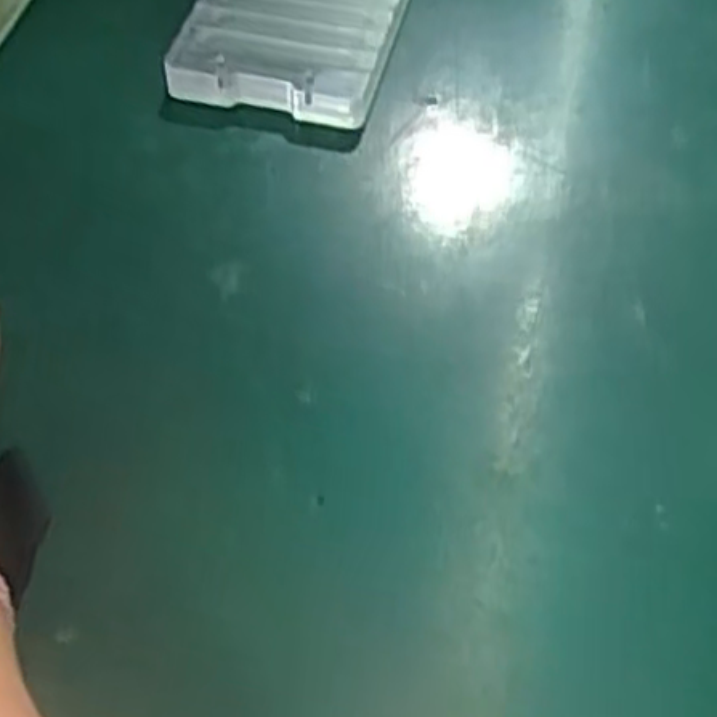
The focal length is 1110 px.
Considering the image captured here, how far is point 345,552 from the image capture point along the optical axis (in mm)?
282

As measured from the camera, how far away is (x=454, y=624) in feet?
0.866

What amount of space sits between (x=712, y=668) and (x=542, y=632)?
0.133 feet

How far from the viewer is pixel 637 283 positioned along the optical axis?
0.337 meters

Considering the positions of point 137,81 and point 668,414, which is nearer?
point 668,414

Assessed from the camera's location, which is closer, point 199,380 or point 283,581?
point 283,581

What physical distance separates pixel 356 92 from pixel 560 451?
16.6cm

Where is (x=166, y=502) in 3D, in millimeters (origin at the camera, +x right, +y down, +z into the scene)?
(-51, 38, 293)

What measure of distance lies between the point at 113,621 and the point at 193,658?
2.2 centimetres

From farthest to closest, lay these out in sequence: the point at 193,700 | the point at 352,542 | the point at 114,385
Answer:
1. the point at 114,385
2. the point at 352,542
3. the point at 193,700

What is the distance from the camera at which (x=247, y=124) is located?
41.1 cm

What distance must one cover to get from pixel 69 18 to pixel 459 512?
11.04 inches

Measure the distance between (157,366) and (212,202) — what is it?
7.7 centimetres

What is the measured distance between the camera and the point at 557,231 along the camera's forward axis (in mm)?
355

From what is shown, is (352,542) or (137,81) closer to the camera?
(352,542)

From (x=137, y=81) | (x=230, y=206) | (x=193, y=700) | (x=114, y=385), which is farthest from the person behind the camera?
(x=137, y=81)

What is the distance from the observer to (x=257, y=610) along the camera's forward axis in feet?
0.891

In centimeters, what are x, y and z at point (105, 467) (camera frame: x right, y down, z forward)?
(-6.8, 2.9, 30.0)

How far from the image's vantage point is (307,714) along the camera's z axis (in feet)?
0.828

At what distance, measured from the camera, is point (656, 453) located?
0.964 feet

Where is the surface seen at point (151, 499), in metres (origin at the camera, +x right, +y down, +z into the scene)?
(-0.054, 0.037, 0.293)

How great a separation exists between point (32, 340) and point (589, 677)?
18.2 centimetres

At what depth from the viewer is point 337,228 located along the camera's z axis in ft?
1.205
